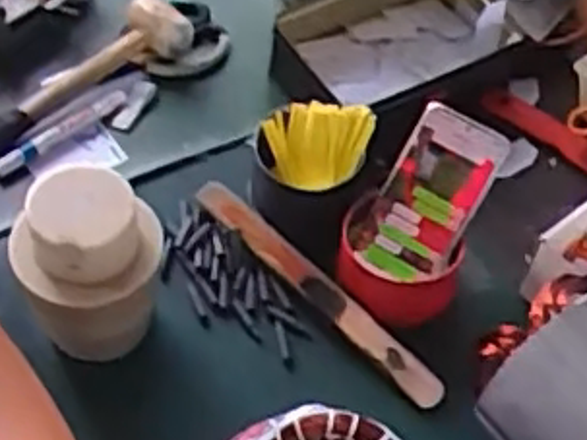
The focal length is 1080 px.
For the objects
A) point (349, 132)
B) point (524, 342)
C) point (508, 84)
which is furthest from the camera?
point (508, 84)

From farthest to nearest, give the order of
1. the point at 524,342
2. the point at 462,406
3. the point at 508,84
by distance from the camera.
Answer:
1. the point at 508,84
2. the point at 462,406
3. the point at 524,342

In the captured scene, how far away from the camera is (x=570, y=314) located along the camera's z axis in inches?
29.99

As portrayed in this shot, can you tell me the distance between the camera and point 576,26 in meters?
1.15

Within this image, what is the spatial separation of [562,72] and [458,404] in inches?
15.77

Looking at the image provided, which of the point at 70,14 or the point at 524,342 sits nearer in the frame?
the point at 524,342

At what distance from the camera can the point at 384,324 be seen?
0.91 m

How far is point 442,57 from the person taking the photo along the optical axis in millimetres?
1110

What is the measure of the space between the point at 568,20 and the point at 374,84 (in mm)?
233

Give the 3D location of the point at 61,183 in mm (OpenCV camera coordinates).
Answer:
(-176, -27, 824)

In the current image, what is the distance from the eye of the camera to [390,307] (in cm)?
90.9

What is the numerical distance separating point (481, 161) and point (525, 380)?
226 mm

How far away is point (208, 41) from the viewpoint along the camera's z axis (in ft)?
3.67

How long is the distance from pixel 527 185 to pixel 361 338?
0.866ft

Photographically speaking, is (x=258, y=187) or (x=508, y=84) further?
(x=508, y=84)

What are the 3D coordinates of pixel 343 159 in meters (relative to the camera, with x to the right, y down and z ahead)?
(0.045, -0.053, 0.960)

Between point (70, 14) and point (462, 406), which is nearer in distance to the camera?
point (462, 406)

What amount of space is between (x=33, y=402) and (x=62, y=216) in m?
0.44

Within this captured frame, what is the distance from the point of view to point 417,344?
0.90 m

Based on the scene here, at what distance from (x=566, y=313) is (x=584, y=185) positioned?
300mm

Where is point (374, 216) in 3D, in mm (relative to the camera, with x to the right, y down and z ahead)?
(71, -3, 944)

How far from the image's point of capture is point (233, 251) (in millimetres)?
953

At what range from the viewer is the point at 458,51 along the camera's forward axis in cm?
110.9
